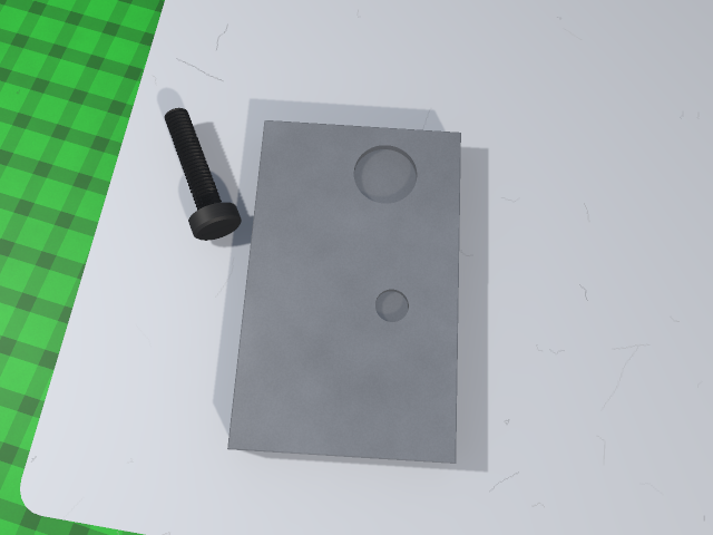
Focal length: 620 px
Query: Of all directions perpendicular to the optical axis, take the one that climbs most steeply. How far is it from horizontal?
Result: Approx. 16 degrees
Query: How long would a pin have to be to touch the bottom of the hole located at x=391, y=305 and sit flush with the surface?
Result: Approx. 0.4 cm
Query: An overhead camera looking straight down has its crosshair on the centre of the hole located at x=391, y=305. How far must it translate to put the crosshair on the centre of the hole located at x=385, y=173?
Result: Approx. 6.2 cm
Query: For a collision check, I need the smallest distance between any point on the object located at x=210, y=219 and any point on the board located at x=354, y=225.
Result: Approx. 0.7 cm
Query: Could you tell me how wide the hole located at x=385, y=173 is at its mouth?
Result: Approx. 2.9 cm
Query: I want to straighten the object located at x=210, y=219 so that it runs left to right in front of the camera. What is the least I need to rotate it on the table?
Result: Approx. 68 degrees
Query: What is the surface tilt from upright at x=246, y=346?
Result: Approx. 90 degrees
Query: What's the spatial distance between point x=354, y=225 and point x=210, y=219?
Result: Approx. 6.4 cm
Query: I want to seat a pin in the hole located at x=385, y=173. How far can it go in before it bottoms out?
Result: Approx. 0.4 cm
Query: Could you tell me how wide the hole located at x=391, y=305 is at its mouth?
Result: Approx. 1.5 cm
